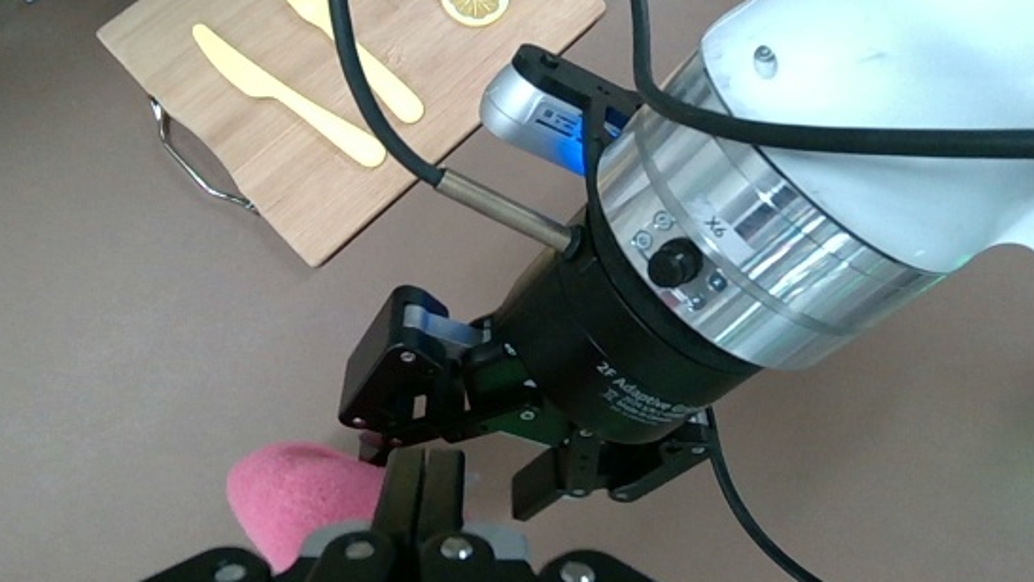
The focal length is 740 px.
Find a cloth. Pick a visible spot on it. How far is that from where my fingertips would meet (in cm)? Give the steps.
Where the fingertips would meet: pixel (424, 492), depth ~ 16.4 cm
Cloth: pixel (286, 494), depth ~ 28.9 cm
Forward = object depth - fingertip depth = 28.9 - 16.4 = 12.5 cm
Right of the fingertips ~ -6.3 cm
Down from the fingertips ~ 4.8 cm
Distance = sqrt(forward**2 + right**2 + down**2) = sqrt(12.5**2 + (-6.3)**2 + 4.8**2) = 14.8 cm
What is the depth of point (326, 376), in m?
0.544
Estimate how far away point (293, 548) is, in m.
0.277
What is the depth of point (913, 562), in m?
0.610
